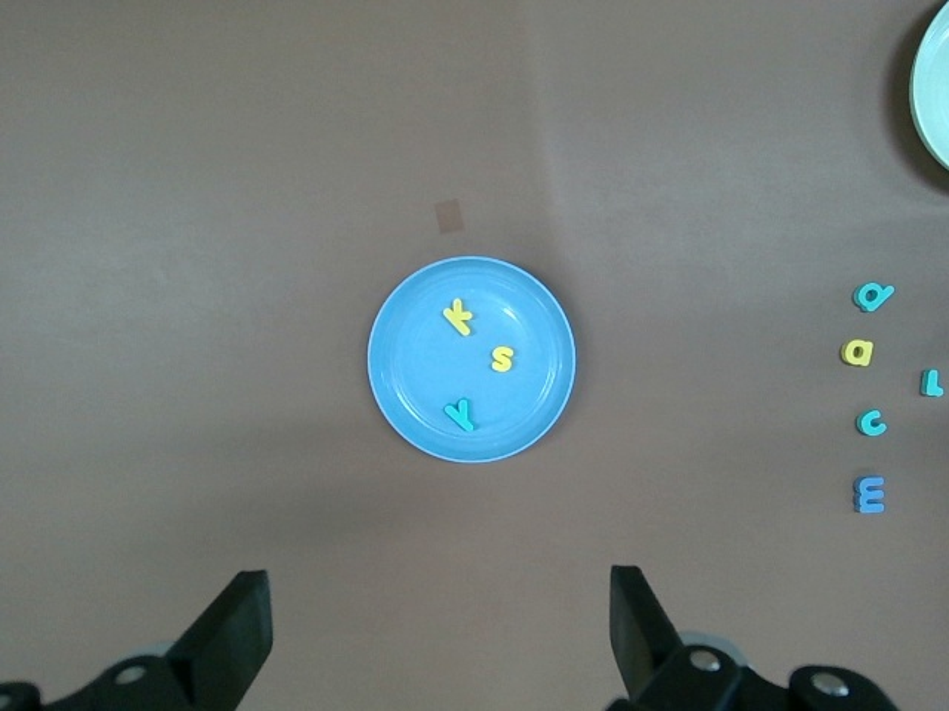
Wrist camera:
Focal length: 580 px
Question: Before I pick it up, is the blue plate at (472,351) wider than 88 mm? Answer yes or no.
Answer: yes

